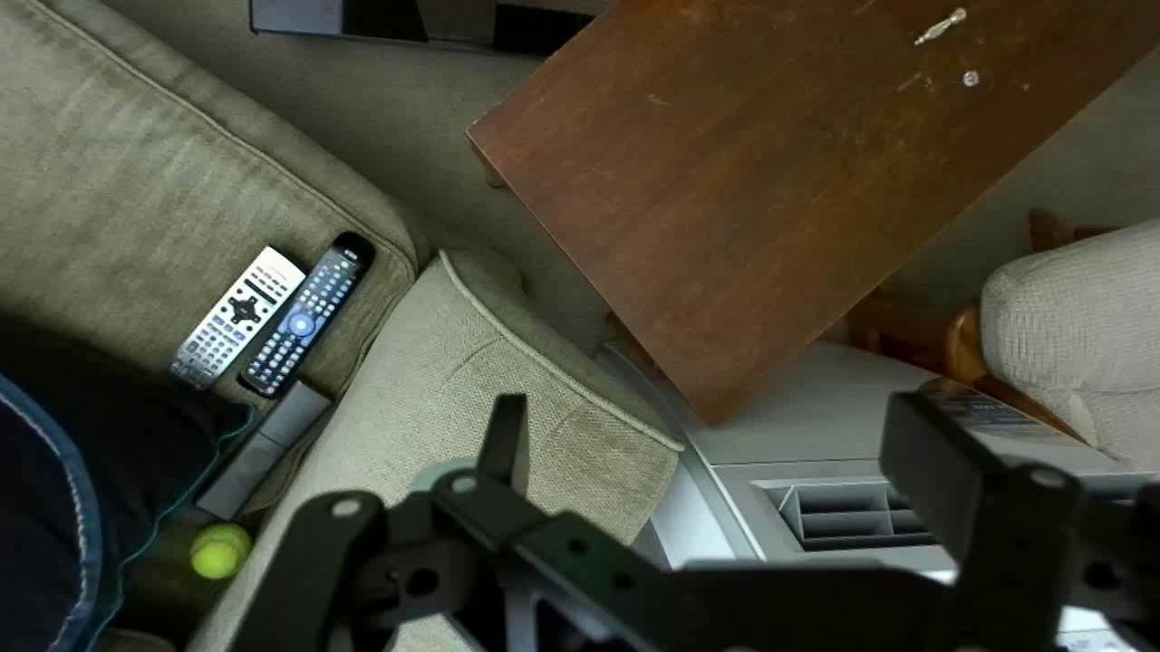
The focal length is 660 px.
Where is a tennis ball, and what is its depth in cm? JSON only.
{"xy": [221, 551], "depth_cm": 75.5}
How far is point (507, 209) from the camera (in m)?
1.201
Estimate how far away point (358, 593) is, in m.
0.097
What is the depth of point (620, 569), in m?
0.087
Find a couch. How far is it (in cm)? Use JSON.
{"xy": [135, 181], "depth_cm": 71.1}
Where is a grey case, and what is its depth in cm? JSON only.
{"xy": [258, 457], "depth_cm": 77.6}
